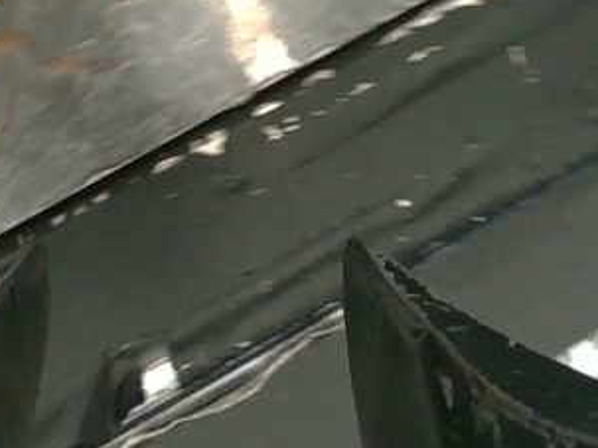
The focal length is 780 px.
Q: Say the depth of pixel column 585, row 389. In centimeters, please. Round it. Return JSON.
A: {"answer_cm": 10}
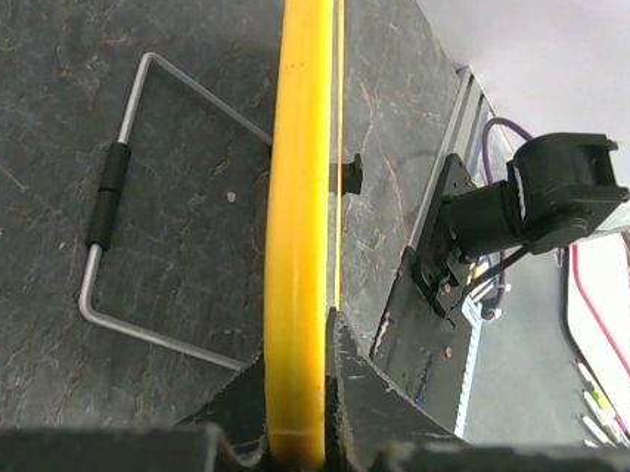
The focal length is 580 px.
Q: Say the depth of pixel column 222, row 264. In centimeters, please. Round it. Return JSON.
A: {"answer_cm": 32}
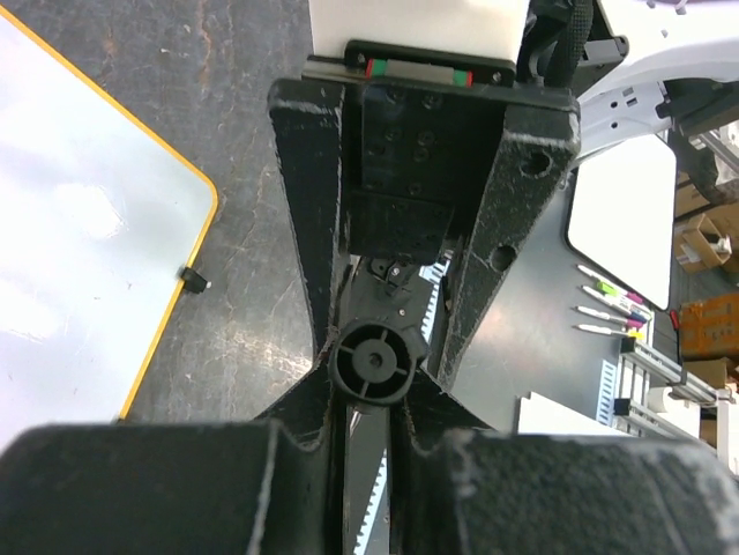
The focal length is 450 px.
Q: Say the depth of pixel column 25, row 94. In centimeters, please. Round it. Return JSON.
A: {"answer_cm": 34}
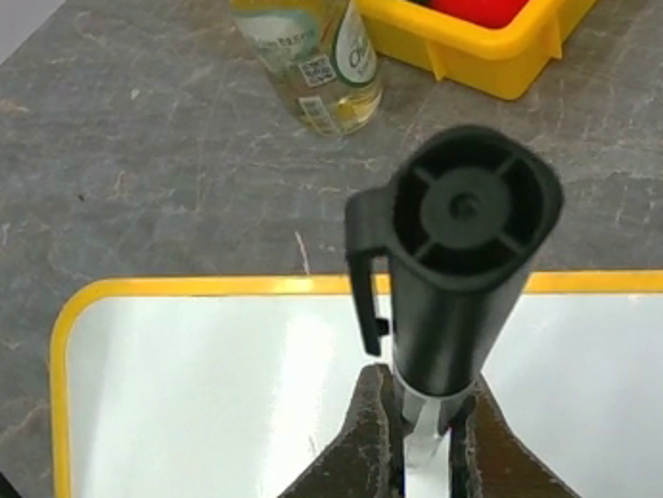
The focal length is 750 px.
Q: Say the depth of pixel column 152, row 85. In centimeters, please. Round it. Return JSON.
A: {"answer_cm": 58}
